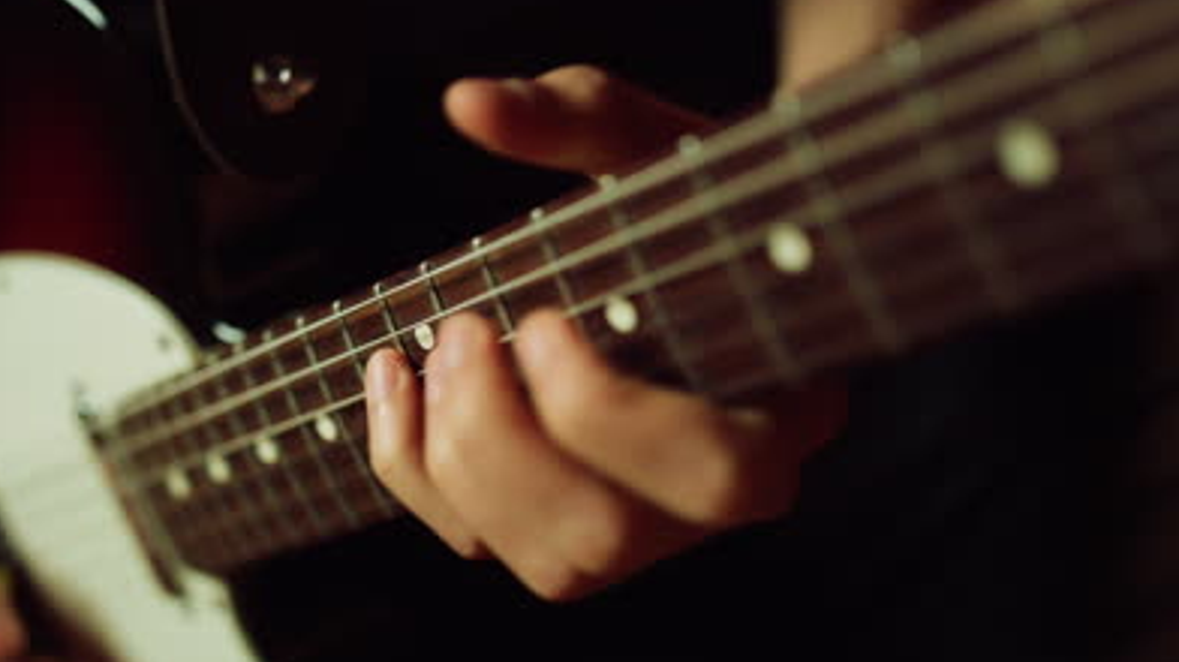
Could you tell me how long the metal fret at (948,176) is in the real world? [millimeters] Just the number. 52
